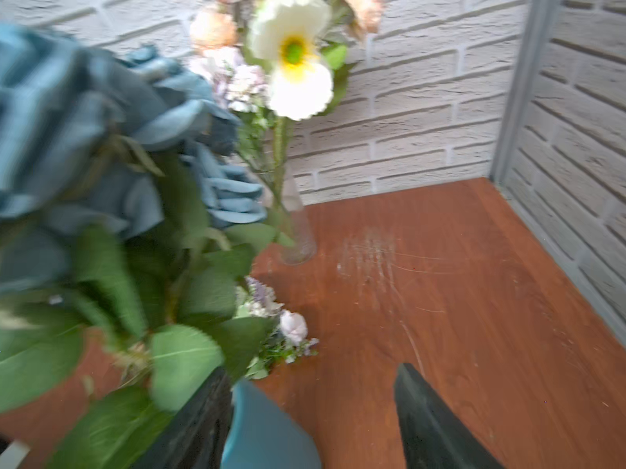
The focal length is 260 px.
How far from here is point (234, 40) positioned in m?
0.38

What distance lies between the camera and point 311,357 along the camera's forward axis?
40.3 centimetres

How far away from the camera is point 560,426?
0.963 ft

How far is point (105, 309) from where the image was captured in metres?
0.11

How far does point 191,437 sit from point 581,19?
625 mm

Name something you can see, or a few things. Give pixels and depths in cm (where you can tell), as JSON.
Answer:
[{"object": "glass vase", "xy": [297, 231]}, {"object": "blue vase", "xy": [265, 430], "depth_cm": 19.4}]

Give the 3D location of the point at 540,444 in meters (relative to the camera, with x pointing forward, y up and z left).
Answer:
(0.288, -0.210, -0.244)

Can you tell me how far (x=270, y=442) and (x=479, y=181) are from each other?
62.4cm

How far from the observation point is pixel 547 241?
0.51 m

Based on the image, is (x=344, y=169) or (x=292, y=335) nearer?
(x=292, y=335)

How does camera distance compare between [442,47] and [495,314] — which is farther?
[442,47]

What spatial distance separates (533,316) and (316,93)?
421mm

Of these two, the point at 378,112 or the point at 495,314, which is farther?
the point at 378,112

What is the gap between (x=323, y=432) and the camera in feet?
1.10

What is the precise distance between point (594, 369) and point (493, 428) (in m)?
0.14

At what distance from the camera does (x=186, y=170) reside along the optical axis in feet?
0.46

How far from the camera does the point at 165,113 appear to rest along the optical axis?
11.9 centimetres

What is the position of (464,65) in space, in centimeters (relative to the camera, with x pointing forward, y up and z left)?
(49.6, 30.2, -28.7)
